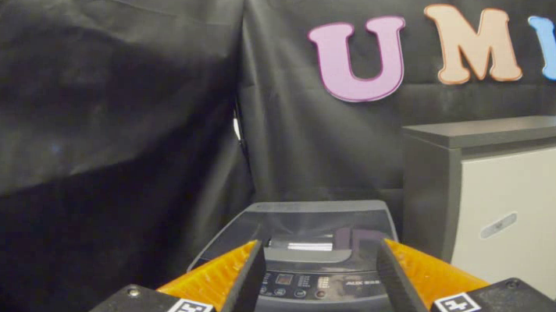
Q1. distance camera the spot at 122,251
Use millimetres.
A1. Looks like 296mm.

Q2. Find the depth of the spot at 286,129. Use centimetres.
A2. 34.5cm from the camera.

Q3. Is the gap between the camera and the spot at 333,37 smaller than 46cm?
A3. Yes

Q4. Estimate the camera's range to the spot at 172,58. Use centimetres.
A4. Estimated at 31.3cm.

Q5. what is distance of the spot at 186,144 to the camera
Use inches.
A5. It's about 14.0in away.

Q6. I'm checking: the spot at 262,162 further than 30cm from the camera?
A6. Yes

